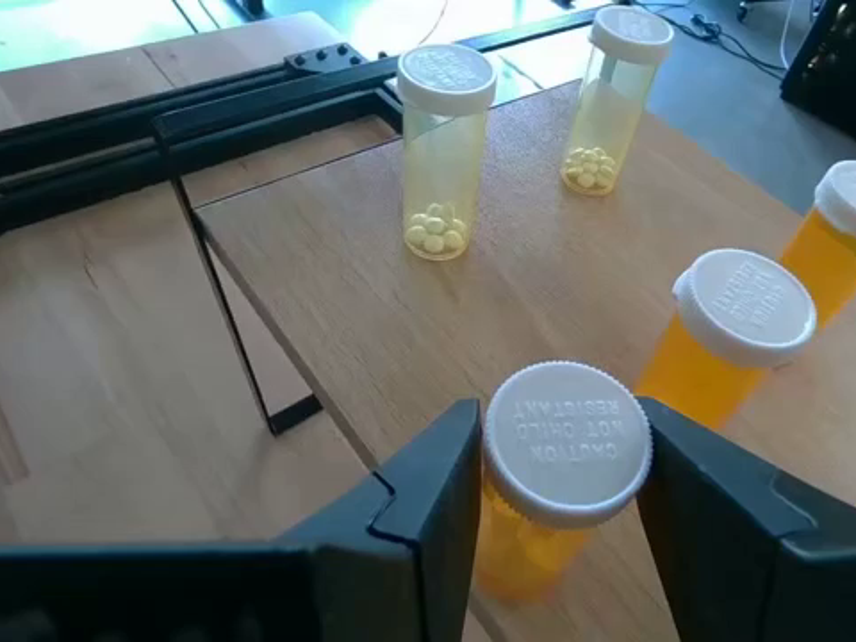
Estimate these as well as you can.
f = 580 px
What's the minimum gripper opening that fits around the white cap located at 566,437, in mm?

26 mm

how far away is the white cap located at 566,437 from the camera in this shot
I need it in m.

0.089 m

